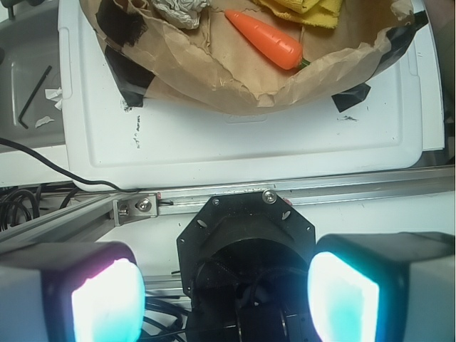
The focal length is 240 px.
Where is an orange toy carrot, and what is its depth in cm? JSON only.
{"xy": [282, 49], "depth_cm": 24.7}
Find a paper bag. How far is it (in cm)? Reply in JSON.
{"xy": [206, 67], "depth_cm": 14.2}
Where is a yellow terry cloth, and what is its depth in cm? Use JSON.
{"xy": [322, 14], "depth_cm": 24.6}
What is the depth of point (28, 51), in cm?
33.9
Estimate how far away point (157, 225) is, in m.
0.30
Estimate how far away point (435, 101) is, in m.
0.26
